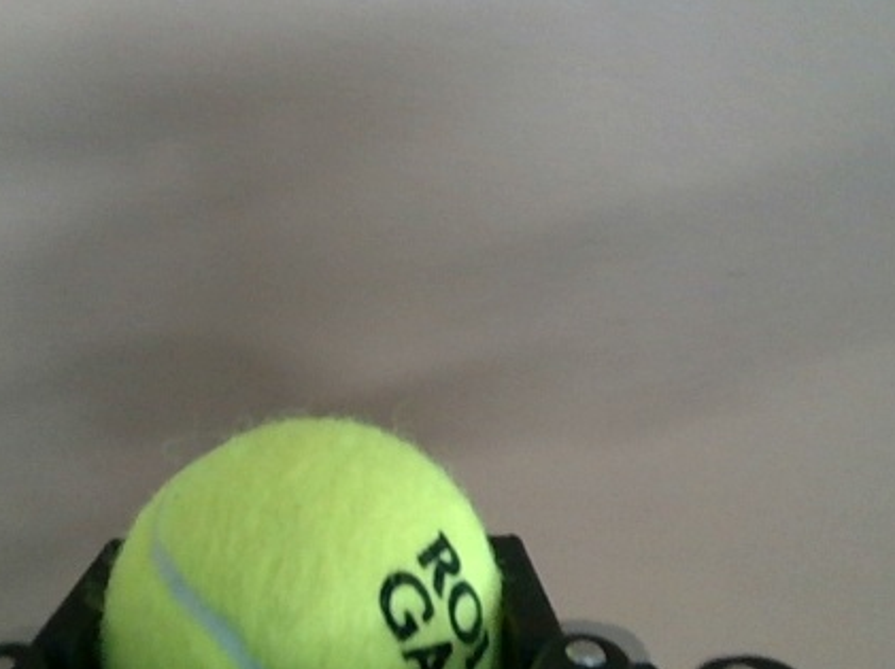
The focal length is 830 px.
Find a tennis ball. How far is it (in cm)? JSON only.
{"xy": [300, 627], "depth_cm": 11.8}
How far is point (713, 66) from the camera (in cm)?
19.7
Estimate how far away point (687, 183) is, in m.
0.207
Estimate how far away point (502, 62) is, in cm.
19.6
